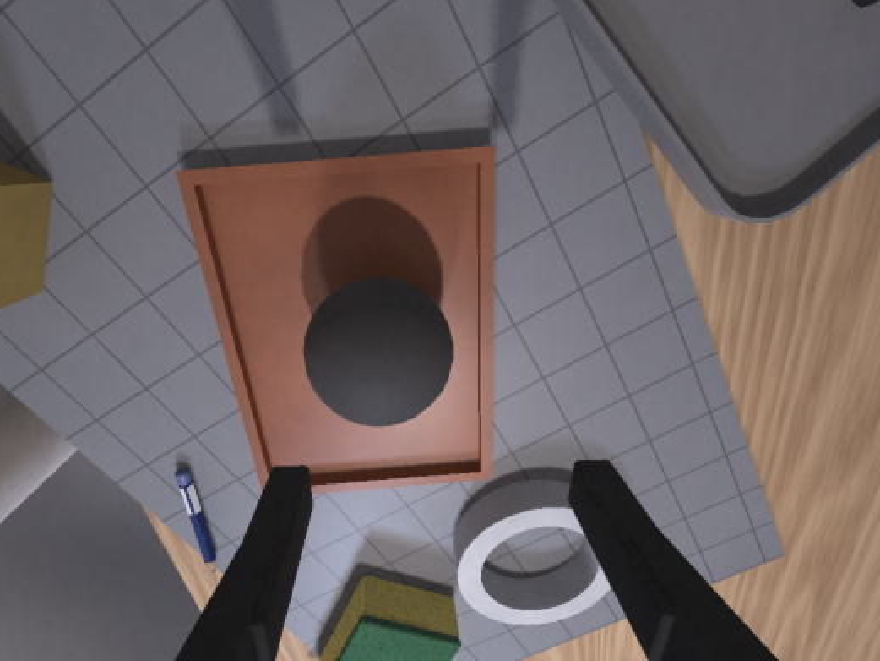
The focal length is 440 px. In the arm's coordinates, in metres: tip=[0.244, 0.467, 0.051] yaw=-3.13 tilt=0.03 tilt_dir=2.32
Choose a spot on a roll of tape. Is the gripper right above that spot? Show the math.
Roll of tape: at (524, 592)
Spot straight below the gripper: (423, 371)
Gap right in the image: about 0.077 m
Gap up in the image: about -0.204 m
Image right, in the arm's axes = (cos(yaw), sin(yaw)) = (cos(-3.13), sin(-3.13)) = (-1.000, -0.012)
Image up, in the arm's axes = (-sin(yaw), cos(yaw)) = (0.012, -1.000)
Move = gap right * image right + gap up * image up = 0.077 * (-1.000, -0.012) + (-0.204) * (0.012, -1.000) = (-0.079, 0.203) m
Goal = tip + move = (0.244, 0.467) + (-0.079, 0.203) = (0.165, 0.670) m
Distance to move = sqrt((-0.079)^2 + 0.203^2) = 0.218 m
Lined up (within 0.02 m)? 0.218 >= 0.02, so no
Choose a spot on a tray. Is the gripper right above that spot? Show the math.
Tray: at (330, 242)
Spot straight below the gripper: (423, 371)
Gap right in the image: about -0.042 m
Gap up in the image: about 0.038 m
Image right, in the arm's axes = (cos(yaw), sin(yaw)) = (cos(-3.13), sin(-3.13)) = (-1.000, -0.012)
Image up, in the arm's axes = (-sin(yaw), cos(yaw)) = (0.012, -1.000)
Move = gap right * image right + gap up * image up = -0.042 * (-1.000, -0.012) + 0.038 * (0.012, -1.000) = (0.042, -0.037) m
Goal = tip + move = (0.244, 0.467) + (0.042, -0.037) = (0.286, 0.430) m
Distance to move = sqrt(0.042^2 + (-0.037)^2) = 0.056 m
Lined up (within 0.02 m)? 0.056 >= 0.02, so no
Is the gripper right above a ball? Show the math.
Ball: at (379, 352)
Spot straight below the gripper: (423, 371)
Gap right in the image: about -0.018 m
Gap up in the image: about 0.009 m
Image right, in the arm's axes = (cos(yaw), sin(yaw)) = (cos(-3.13), sin(-3.13)) = (-1.000, -0.012)
Image up, in the arm's axes = (-sin(yaw), cos(yaw)) = (0.012, -1.000)
Move = gap right * image right + gap up * image up = -0.018 * (-1.000, -0.012) + 0.009 * (0.012, -1.000) = (0.018, -0.009) m
Goal = tip + move = (0.244, 0.467) + (0.018, -0.009) = (0.262, 0.458) m
Distance to move = sqrt(0.018^2 + (-0.009)^2) = 0.02012 m
Lined up (within 0.02 m)? 0.02012 >= 0.02, so no
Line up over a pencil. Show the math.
Pencil: at (196, 516)
Spot straight below the gripper: (423, 371)
Gap right in the image: about -0.135 m
Gap up in the image: about -0.126 m
Image right, in the arm's axes = (cos(yaw), sin(yaw)) = (cos(-3.13), sin(-3.13)) = (-1.000, -0.012)
Image up, in the arm's axes = (-sin(yaw), cos(yaw)) = (0.012, -1.000)
Move = gap right * image right + gap up * image up = -0.135 * (-1.000, -0.012) + (-0.126) * (0.012, -1.000) = (0.133, 0.128) m
Goal = tip + move = (0.244, 0.467) + (0.133, 0.128) = (0.377, 0.595) m
Distance to move = sqrt(0.133^2 + 0.128^2) = 0.185 m
Already lined up (within 0.02 m)? 0.185 >= 0.02, so no
